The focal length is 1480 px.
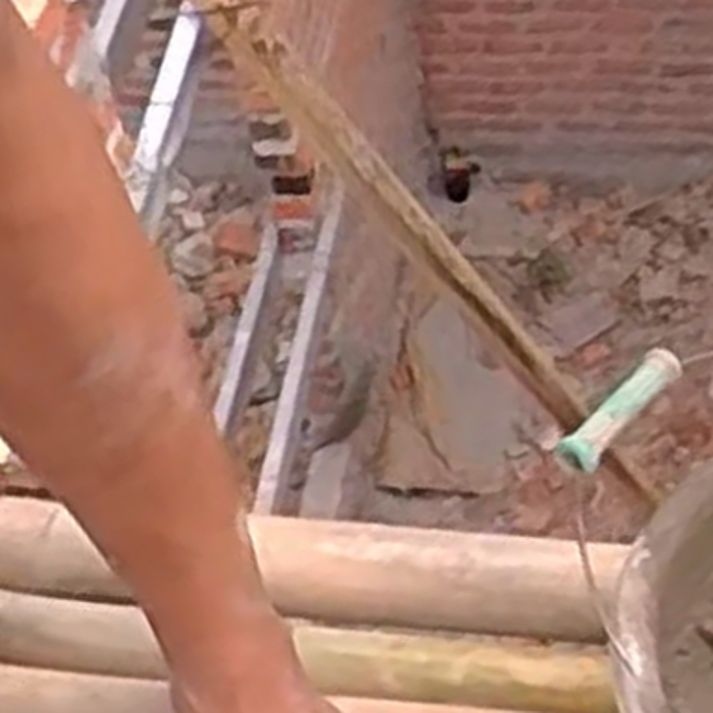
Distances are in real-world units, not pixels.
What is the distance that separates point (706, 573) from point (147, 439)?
25.8cm

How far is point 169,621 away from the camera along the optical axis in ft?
2.21

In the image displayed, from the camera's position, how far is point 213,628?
26.16 inches

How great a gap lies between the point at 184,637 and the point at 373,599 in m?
0.22

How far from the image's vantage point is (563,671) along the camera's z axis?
81.4 cm

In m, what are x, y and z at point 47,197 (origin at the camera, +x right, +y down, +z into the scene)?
(-0.113, -0.058, 0.555)

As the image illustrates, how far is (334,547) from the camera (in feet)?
2.92

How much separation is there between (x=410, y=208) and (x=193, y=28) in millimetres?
524

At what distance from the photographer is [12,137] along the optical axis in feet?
1.80

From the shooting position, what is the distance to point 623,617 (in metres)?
0.58

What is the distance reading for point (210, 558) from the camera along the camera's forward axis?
646 mm

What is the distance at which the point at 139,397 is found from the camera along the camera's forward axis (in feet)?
1.94

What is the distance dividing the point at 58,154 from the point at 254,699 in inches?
10.60

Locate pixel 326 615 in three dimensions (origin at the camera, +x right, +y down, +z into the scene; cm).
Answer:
(-1.8, 15.5, 87.6)

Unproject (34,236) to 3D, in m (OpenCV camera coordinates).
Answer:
(-0.118, -0.044, 0.557)

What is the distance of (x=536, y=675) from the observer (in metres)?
0.82
